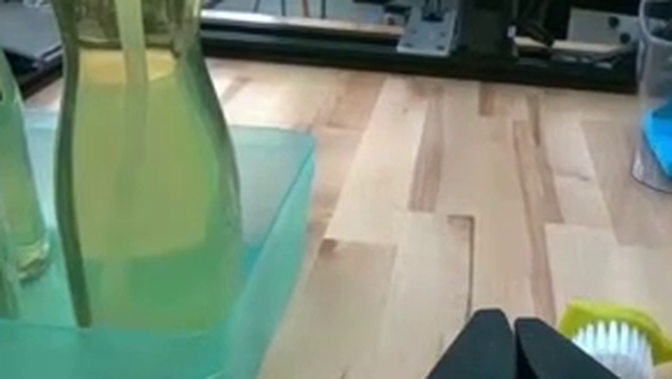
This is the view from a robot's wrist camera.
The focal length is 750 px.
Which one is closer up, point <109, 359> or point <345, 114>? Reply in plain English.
That would be point <109, 359>.

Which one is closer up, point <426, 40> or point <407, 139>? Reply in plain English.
That would be point <407, 139>.

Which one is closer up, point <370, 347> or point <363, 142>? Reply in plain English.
That would be point <370, 347>.

